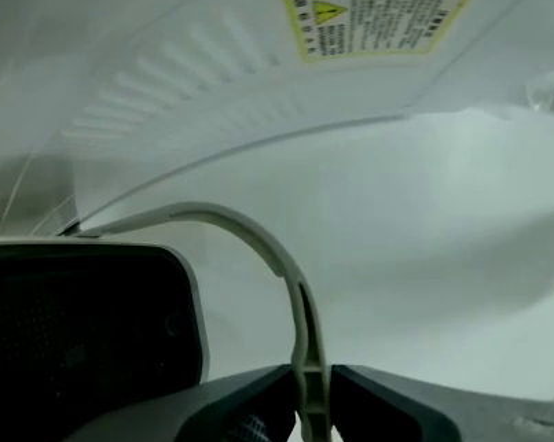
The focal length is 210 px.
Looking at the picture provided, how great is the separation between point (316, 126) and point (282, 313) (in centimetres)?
29.0

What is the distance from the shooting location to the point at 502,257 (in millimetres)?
211

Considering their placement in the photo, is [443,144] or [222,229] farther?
[222,229]

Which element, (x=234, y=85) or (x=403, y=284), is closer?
(x=234, y=85)

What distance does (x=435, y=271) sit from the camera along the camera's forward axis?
249 mm

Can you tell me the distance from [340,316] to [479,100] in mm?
382

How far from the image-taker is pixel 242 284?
336 mm

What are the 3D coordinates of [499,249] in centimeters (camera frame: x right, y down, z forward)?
(34.2, 2.7, 21.2)

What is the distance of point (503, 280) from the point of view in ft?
0.706

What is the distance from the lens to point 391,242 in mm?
259

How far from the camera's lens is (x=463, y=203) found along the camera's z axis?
0.722 ft

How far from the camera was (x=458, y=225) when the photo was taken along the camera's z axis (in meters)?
0.228

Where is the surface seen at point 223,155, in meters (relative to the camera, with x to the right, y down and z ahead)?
(-0.075, -0.092, 0.293)

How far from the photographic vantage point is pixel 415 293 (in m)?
0.263

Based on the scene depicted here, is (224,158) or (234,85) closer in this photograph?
(234,85)

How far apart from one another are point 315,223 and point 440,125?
21.1 centimetres

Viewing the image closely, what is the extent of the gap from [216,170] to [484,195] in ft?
1.256
